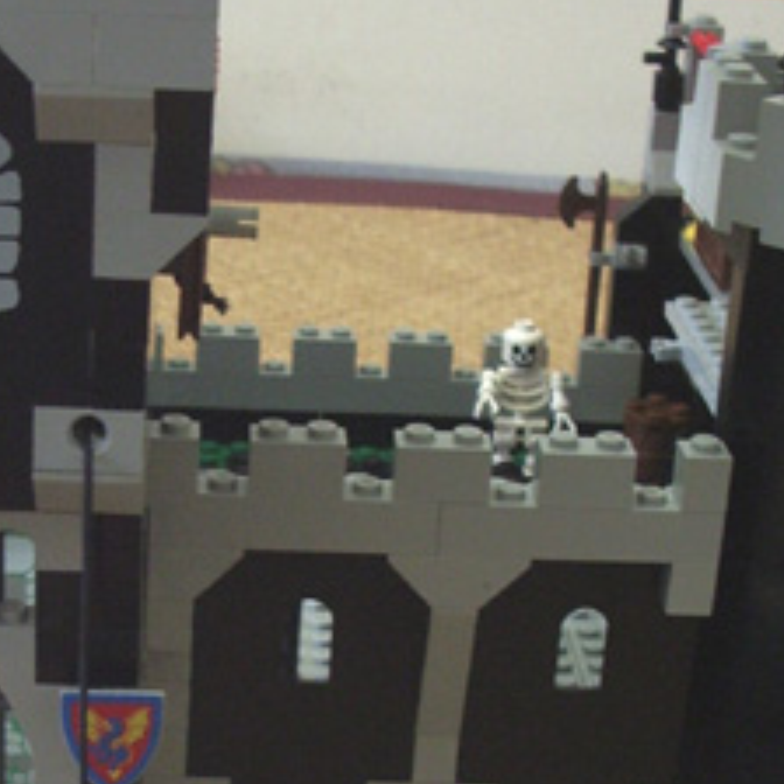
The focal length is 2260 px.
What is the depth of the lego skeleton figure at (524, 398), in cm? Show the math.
Edges: (488, 343), (533, 465)
Physical size: about 3.1 cm
Size in pixels = sqrt((533 - 488)^2 + (465 - 343)^2) = 130 px
Depth = focal length * physical size / size in pixels = 2260 * 3.1 / 130 = 53.9 cm
